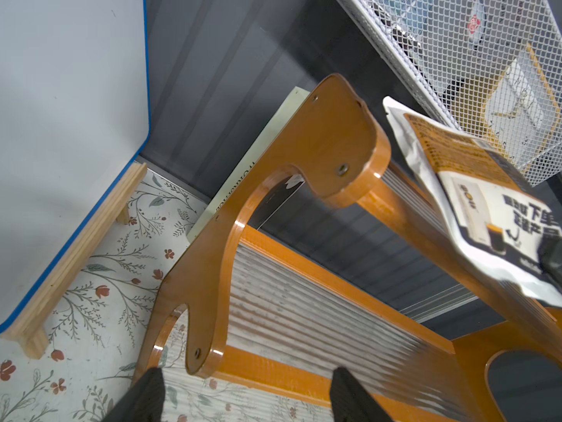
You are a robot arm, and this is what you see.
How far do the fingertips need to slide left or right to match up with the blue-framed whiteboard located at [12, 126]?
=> 141 millimeters left.
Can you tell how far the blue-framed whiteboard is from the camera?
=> 158 millimeters.
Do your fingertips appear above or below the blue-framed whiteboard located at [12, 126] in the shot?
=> Below.
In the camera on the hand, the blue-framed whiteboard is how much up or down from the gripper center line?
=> 70 millimeters up.
